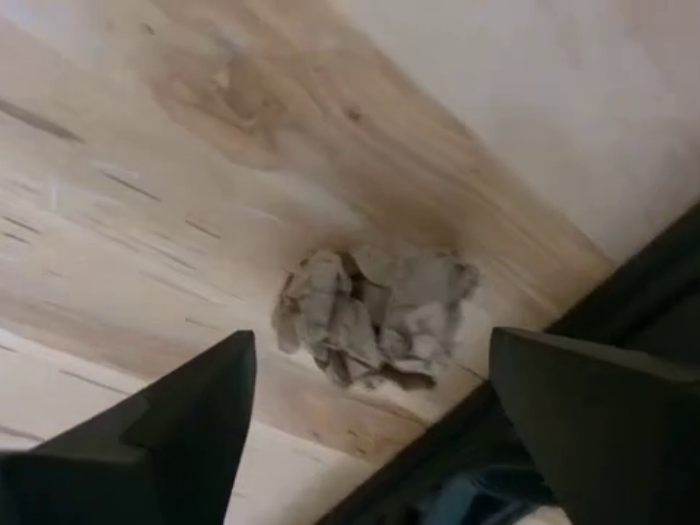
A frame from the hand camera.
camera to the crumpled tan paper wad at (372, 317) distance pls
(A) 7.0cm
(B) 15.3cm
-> B
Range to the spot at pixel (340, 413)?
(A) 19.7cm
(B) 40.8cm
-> A
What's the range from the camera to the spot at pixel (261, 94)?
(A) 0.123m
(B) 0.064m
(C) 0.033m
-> A
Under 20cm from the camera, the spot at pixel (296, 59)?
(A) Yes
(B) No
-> A
